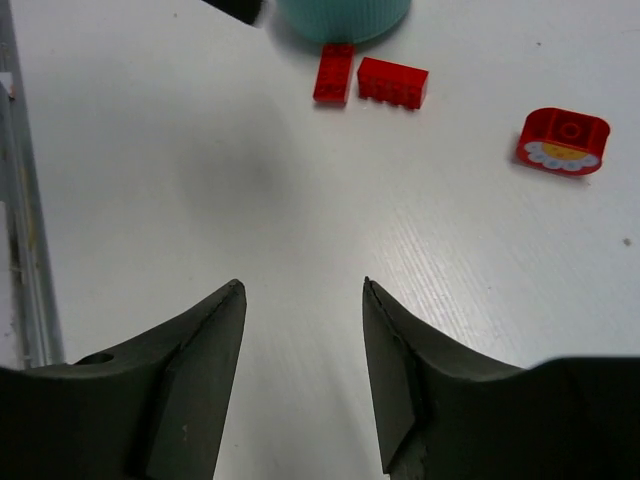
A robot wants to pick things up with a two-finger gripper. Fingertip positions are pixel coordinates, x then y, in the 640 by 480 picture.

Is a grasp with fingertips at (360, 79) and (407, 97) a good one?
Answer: No

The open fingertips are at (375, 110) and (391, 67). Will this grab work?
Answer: Yes

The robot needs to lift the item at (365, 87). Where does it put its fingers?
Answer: [[352, 81], [434, 100]]

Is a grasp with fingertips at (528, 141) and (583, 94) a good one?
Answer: No

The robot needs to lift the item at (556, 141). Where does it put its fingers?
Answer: [[506, 153], [607, 157]]

